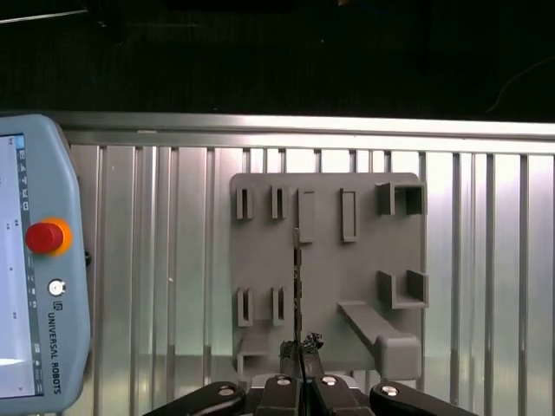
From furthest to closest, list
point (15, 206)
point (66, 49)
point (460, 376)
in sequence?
point (66, 49) → point (460, 376) → point (15, 206)

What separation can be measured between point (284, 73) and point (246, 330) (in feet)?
3.281

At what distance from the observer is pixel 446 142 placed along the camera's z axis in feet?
1.270

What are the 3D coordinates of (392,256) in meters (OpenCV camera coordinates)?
(0.127, 0.049, 0.377)

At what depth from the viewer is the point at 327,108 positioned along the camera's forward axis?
1.165 metres

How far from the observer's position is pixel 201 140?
1.241 feet

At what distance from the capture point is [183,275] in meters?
0.377

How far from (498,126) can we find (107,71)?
1.180m

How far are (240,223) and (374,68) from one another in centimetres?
102.5

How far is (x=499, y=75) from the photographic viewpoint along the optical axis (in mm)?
1196

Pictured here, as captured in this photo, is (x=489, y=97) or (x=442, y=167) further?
(x=489, y=97)

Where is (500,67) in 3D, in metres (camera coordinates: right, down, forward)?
(0.791, -0.513, 1.196)

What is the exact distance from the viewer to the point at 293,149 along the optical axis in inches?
15.03

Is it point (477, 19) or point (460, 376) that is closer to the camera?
point (460, 376)

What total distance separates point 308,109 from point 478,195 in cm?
85.1

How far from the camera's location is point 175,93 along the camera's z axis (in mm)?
1152

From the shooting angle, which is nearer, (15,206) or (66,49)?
(15,206)

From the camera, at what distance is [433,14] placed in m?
1.192

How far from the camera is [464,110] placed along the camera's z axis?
1.188 m

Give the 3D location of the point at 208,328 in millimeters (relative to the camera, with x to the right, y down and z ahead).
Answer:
(-74, 128, 377)

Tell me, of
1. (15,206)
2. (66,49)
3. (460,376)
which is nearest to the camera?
(15,206)

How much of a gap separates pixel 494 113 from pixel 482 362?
3.606ft

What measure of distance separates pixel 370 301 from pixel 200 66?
3.431ft
